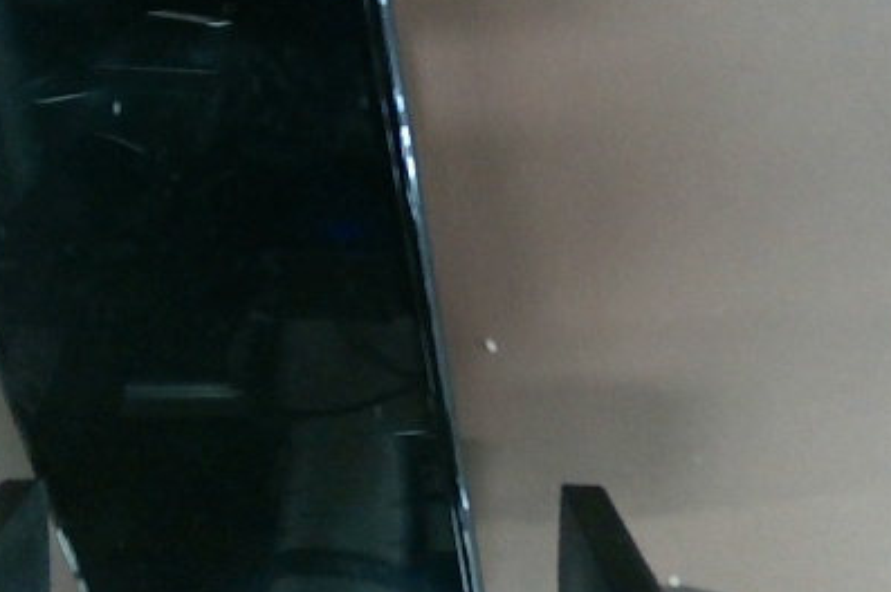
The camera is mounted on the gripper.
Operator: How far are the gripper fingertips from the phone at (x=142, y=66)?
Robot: Approximately 9.2 centimetres.
